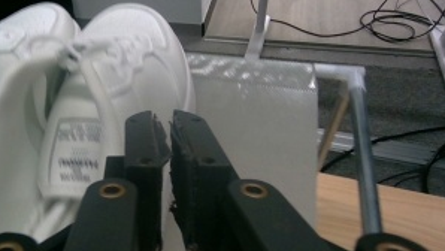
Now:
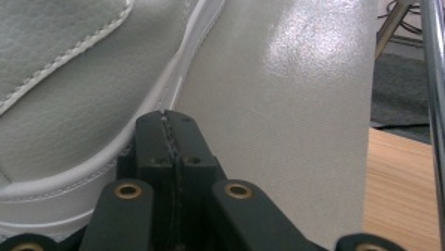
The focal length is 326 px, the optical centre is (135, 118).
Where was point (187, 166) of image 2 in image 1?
on the gripper
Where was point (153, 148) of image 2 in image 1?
on the gripper
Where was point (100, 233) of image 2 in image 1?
on the gripper
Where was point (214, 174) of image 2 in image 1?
on the gripper
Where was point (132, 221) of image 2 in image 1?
on the gripper
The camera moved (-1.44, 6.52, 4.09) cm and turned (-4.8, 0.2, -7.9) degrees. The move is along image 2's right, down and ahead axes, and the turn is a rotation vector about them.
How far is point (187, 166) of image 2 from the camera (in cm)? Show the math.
Match in image 1: it moves with the camera, so can't triangulate
Estimated depth ≈ 7.7 cm
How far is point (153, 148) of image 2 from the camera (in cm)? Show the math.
Match in image 1: it moves with the camera, so can't triangulate
Estimated depth ≈ 8.4 cm
